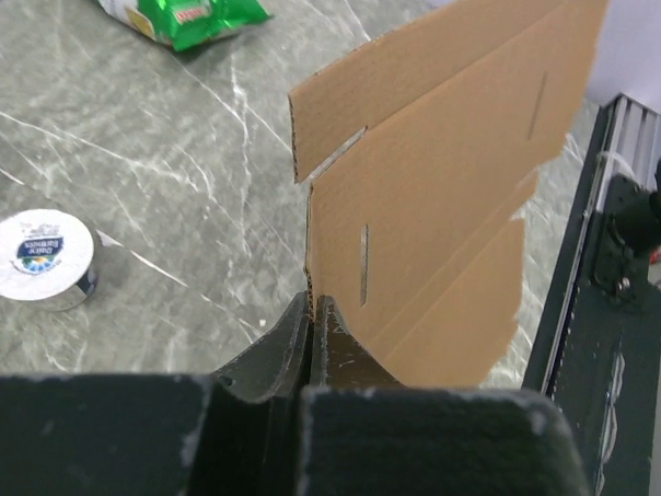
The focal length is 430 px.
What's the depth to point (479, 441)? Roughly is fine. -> 3 centimeters.
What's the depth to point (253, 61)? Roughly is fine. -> 54 centimeters.
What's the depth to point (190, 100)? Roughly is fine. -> 49 centimeters.
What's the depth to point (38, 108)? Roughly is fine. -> 44 centimeters.
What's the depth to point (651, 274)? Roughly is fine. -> 53 centimeters.
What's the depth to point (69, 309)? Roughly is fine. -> 36 centimeters.
